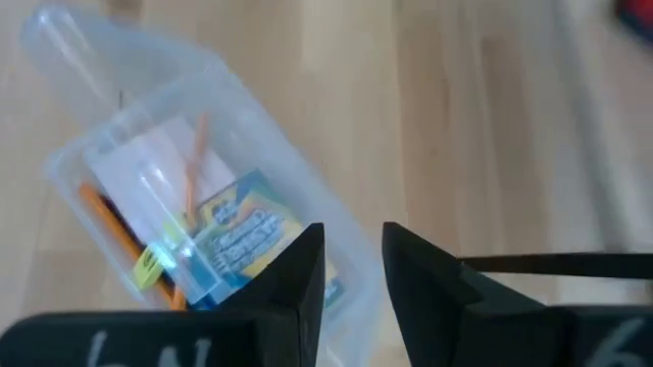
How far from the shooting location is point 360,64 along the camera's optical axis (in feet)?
1.058

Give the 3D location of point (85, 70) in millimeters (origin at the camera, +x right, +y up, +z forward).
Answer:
(-198, 95, 273)

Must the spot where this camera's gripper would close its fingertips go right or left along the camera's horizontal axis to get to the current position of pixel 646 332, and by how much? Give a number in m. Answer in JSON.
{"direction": "right", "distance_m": 0.024}

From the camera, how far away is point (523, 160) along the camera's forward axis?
1.084 feet

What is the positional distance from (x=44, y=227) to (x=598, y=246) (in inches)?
19.03

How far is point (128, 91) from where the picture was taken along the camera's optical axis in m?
0.275

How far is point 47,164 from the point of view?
252 millimetres

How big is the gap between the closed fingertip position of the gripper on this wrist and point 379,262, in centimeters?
18.1

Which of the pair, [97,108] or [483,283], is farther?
[97,108]

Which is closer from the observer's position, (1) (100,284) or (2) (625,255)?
(2) (625,255)

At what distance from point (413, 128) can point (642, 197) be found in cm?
17.9

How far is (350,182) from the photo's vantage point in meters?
0.292

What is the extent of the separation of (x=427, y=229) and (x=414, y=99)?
12.7 centimetres

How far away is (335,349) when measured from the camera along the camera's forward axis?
0.258 metres

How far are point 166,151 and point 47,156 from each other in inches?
3.41

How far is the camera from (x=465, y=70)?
0.344m

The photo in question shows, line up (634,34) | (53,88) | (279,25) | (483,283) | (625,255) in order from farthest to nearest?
(279,25)
(53,88)
(634,34)
(625,255)
(483,283)

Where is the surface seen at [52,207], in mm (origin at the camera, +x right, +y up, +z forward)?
(-202, -17, 245)

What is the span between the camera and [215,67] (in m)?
0.294

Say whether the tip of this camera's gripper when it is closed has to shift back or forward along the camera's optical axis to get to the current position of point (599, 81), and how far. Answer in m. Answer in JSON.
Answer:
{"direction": "forward", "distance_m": 0.068}

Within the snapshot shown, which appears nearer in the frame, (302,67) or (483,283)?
(483,283)

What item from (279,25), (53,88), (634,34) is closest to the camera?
(634,34)

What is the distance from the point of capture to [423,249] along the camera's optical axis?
3.33 inches

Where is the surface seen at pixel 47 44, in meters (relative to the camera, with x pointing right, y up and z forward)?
(-0.229, 0.117, 0.273)

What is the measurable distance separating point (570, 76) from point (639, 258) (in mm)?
304

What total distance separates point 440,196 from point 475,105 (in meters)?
0.107

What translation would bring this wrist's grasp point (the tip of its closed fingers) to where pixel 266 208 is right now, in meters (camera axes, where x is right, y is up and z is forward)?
(-0.056, -0.001, 0.161)
